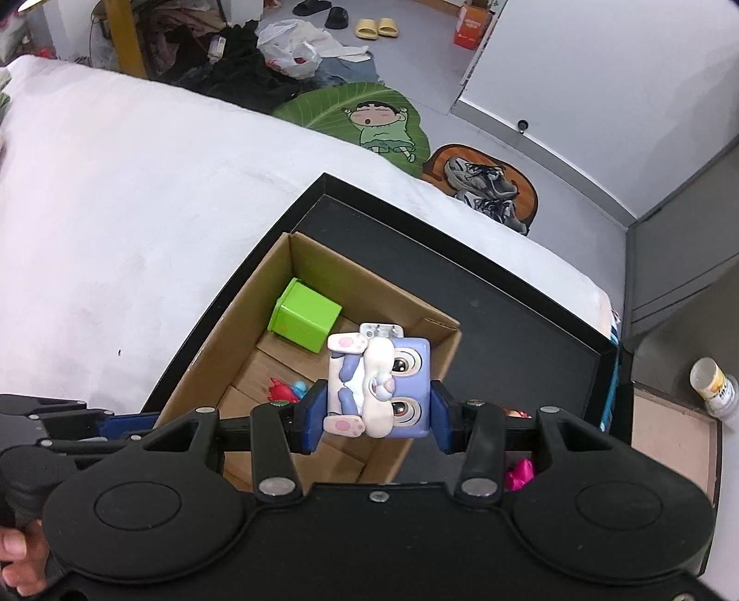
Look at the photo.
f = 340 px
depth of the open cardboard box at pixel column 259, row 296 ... 10 in
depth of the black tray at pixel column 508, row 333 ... 14 in
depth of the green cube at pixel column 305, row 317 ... 11 in
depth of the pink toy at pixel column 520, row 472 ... 11 in
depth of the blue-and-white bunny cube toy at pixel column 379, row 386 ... 5 in
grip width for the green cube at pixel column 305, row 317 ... 2 in
